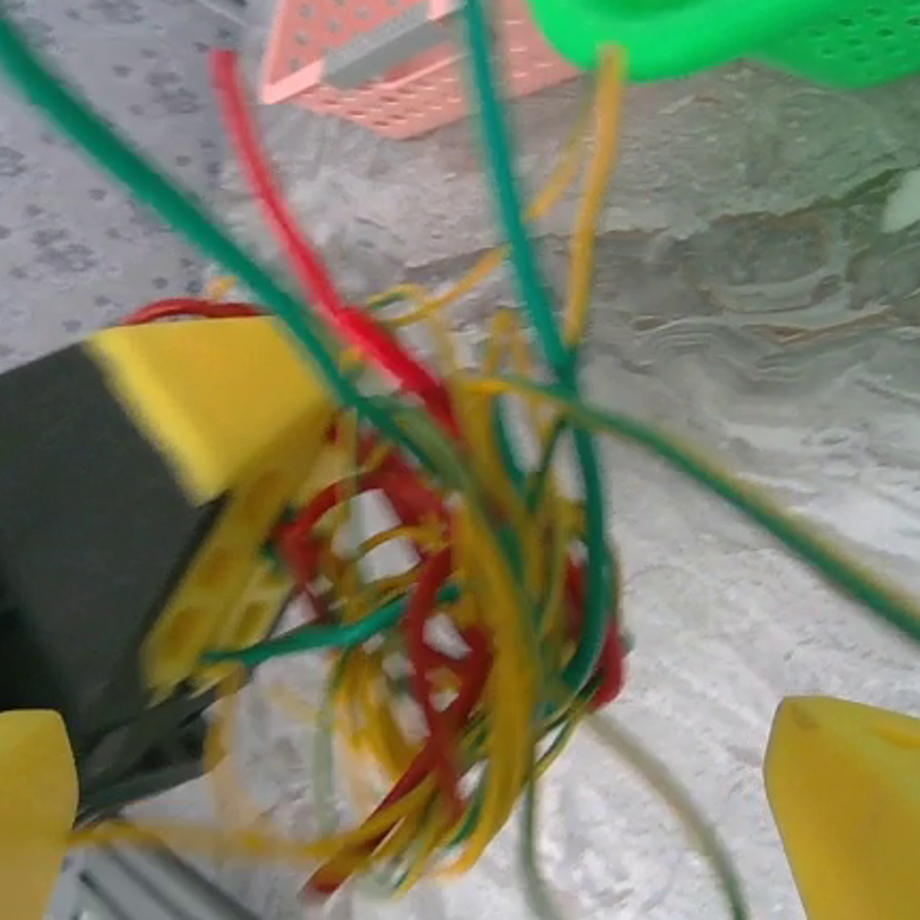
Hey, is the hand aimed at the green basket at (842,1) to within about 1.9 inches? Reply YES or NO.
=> NO
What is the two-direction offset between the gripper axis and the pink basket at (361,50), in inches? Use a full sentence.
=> Pointing the fingers straight at the pink basket at (361,50) calls for a shift of 0.8 inches left and 2.7 inches up.
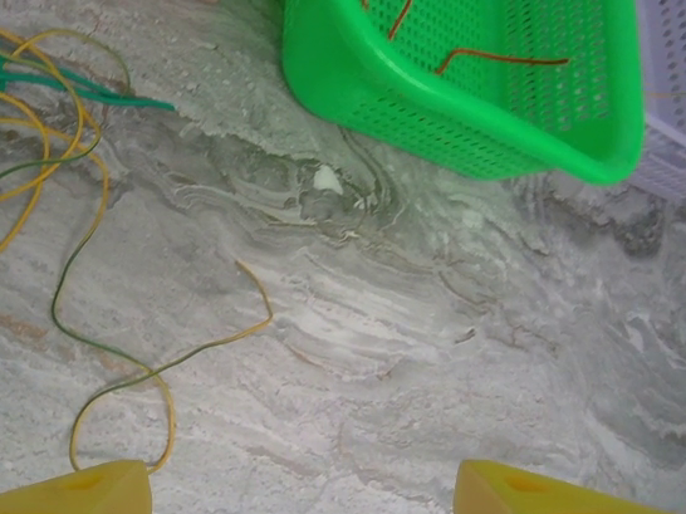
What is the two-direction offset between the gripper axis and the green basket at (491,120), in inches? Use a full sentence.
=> Pointing the fingers straight at the green basket calls for a shift of 3.7 inches right and 1.9 inches up.
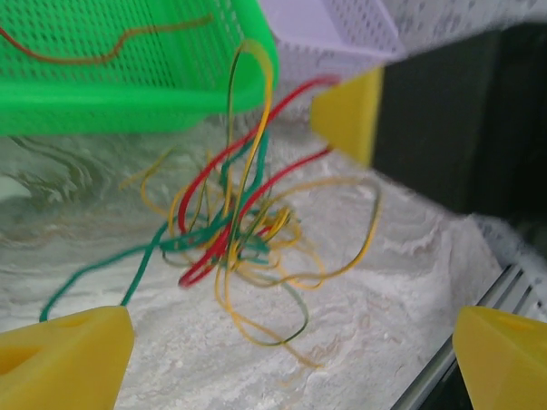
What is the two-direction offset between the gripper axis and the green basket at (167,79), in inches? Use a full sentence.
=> Pointing the fingers straight at the green basket calls for a shift of 4.7 inches left and 0.9 inches up.
